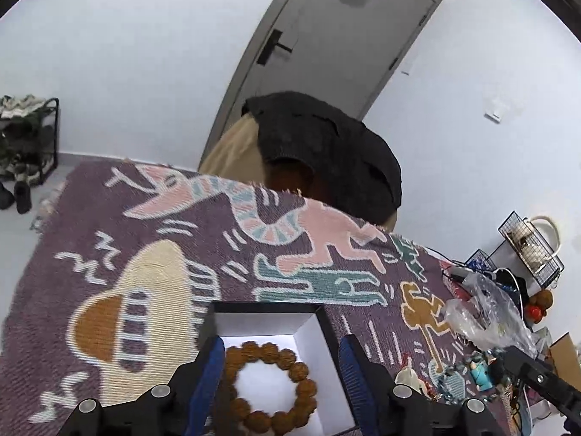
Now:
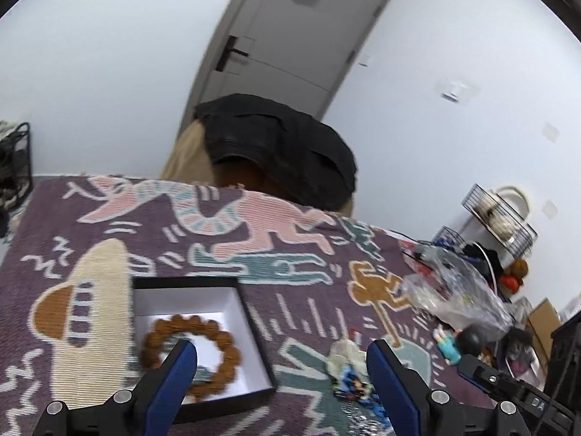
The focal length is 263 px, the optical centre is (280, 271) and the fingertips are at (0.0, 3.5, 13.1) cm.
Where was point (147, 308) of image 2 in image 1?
[218, 331]
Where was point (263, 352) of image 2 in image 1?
[344, 386]
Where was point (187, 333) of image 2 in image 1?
[259, 361]
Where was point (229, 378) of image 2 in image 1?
[306, 411]
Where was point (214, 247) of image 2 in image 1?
[278, 259]
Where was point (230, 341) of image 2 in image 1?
[306, 373]
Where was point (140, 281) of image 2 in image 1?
[219, 304]
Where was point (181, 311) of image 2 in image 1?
[256, 338]
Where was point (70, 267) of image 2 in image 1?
[117, 271]
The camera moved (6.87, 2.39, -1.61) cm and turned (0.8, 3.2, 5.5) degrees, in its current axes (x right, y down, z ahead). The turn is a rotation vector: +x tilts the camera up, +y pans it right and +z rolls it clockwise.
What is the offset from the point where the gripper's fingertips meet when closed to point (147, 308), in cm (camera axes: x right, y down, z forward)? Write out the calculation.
In image 1: (218, 331)
Lens distortion: too large to triangulate
Estimated depth ≈ 23.1 cm
Right of the camera ≈ -12.9 cm
Down from the camera ≈ 3.6 cm
From the fingertips = (right, down, depth) - fingertips = (-12.9, 3.6, 23.1) - (0.0, 3.5, 13.1) = (-12.9, 0.1, 10.0) cm
Is that point where the fingertips would close? no
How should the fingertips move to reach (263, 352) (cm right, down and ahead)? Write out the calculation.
In image 1: (344, 386)
Lens distortion: too large to triangulate
Estimated depth ≈ 21.2 cm
Right of the camera ≈ -1.4 cm
Down from the camera ≈ 6.8 cm
From the fingertips = (right, down, depth) - fingertips = (-1.4, 6.8, 21.2) - (0.0, 3.5, 13.1) = (-1.4, 3.3, 8.1) cm
Is that point where the fingertips would close? no
